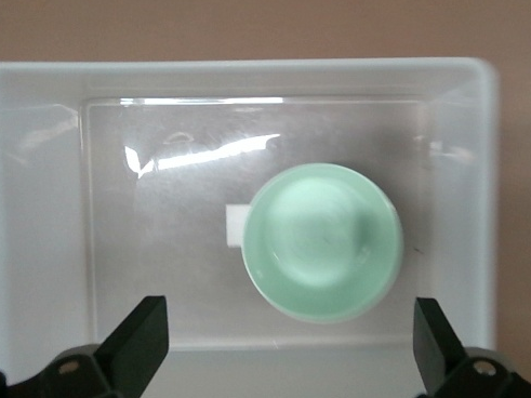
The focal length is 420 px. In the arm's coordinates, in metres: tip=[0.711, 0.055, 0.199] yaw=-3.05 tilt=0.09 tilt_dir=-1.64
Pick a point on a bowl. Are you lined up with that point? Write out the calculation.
Bowl: at (322, 242)
Going straight down, the gripper lands at: (302, 236)
Error right in the picture ≈ 0.017 m
Error up in the picture ≈ -0.007 m
Picture right, in the arm's axes = (cos(yaw), sin(yaw)) = (cos(-3.05), sin(-3.05)) = (-0.996, -0.091)
Picture up, in the arm's axes = (-sin(yaw), cos(yaw)) = (0.091, -0.996)
Move = error right × picture right + error up × picture up = 0.017 × (-0.996, -0.091) + (-0.007) × (0.091, -0.996) = (-0.018, 0.005) m
Goal = tip + move = (0.711, 0.055) + (-0.018, 0.005) = (0.693, 0.060) m
Distance to move = √((-0.018)² + 0.005²) = 0.019 m
Lined up (within 0.02 m)? 0.019 < 0.02, so yes
